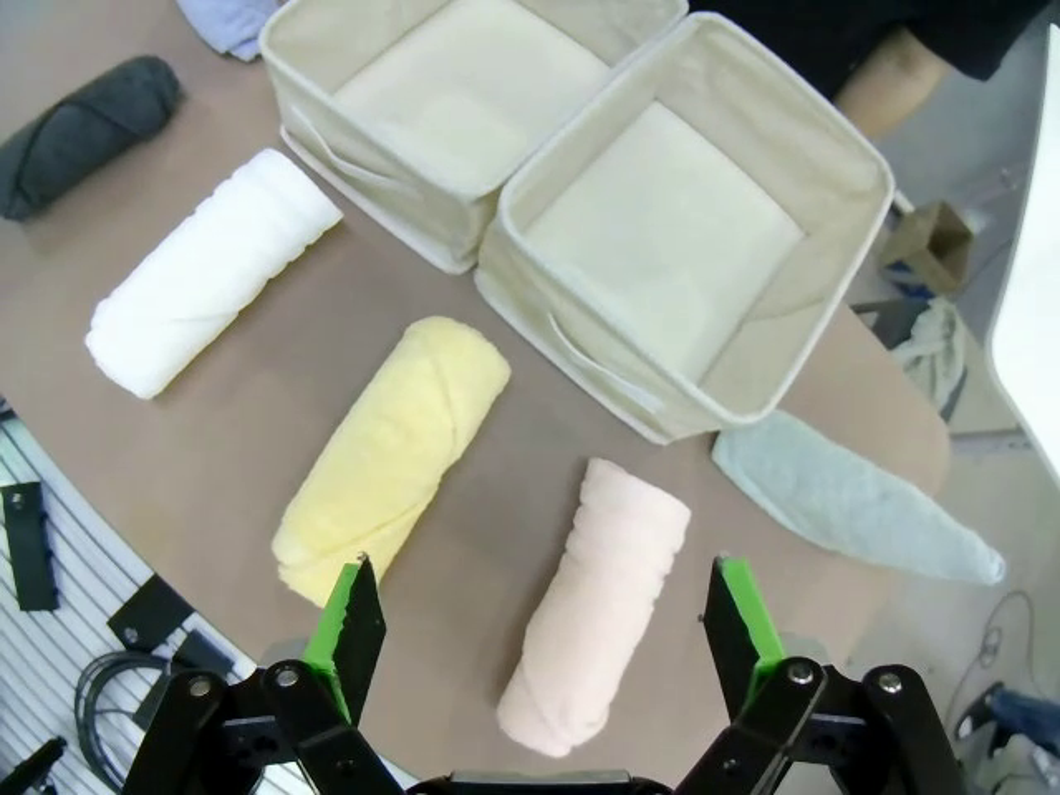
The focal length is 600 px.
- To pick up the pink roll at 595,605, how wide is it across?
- 82 millimetres.
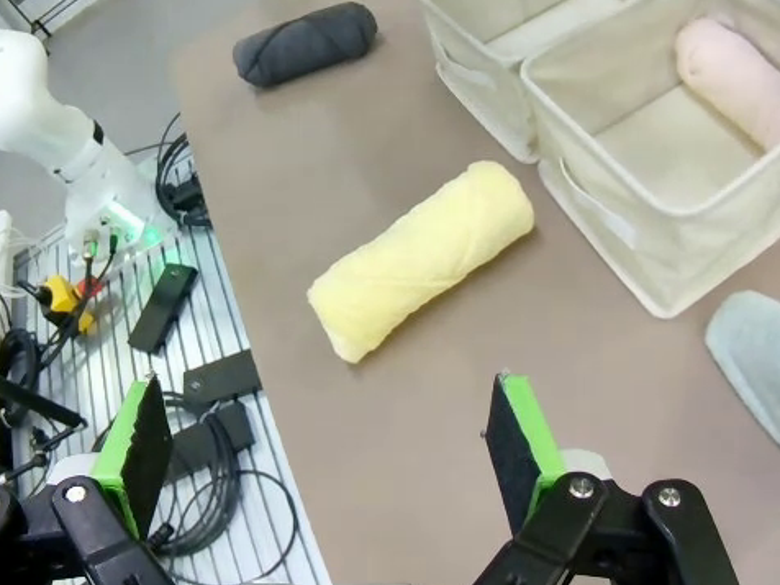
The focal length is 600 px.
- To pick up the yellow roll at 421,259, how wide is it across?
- 76 millimetres.
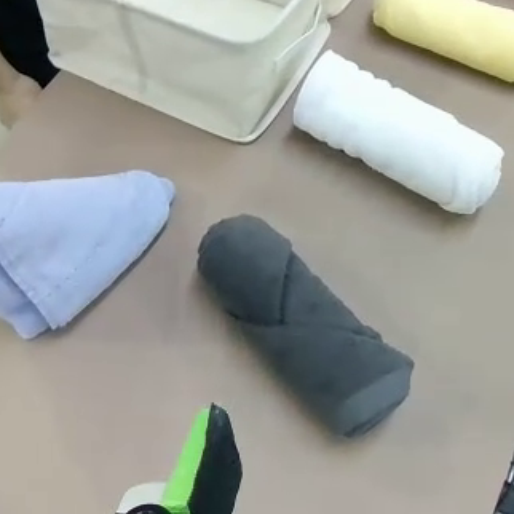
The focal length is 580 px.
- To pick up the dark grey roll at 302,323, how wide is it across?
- 73 millimetres.
